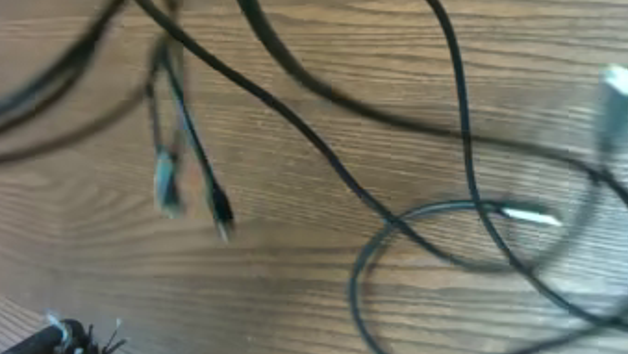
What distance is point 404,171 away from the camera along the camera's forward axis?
38.4 cm

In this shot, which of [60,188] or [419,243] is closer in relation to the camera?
[419,243]

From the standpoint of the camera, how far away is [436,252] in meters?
0.362

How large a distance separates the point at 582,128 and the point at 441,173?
0.088m

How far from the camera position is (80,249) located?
0.565m

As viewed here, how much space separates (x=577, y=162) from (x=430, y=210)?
0.093m

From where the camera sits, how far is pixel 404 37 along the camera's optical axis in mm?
399

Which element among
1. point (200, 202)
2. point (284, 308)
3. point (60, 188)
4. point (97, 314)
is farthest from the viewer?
point (60, 188)

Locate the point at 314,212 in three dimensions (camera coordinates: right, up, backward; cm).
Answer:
(0.2, -2.4, -42.1)

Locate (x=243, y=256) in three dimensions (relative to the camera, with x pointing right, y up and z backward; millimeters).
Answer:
(-49, -57, -451)

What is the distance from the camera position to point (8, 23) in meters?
0.712

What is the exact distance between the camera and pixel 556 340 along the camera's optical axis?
0.314 m

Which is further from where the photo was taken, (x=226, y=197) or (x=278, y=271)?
(x=226, y=197)

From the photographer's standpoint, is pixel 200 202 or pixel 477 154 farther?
pixel 200 202

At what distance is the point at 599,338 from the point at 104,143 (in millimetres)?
446

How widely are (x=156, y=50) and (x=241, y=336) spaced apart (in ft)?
0.869

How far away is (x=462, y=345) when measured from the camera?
0.345 m

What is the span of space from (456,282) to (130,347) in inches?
11.23

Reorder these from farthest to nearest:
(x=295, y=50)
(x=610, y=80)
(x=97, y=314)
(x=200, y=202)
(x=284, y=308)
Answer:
(x=97, y=314) > (x=200, y=202) > (x=295, y=50) > (x=284, y=308) > (x=610, y=80)

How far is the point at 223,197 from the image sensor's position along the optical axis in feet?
1.552

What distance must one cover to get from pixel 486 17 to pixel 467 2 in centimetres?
1.7

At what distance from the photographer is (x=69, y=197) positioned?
23.12 inches

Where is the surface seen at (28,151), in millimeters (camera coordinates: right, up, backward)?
(-284, 28, -641)
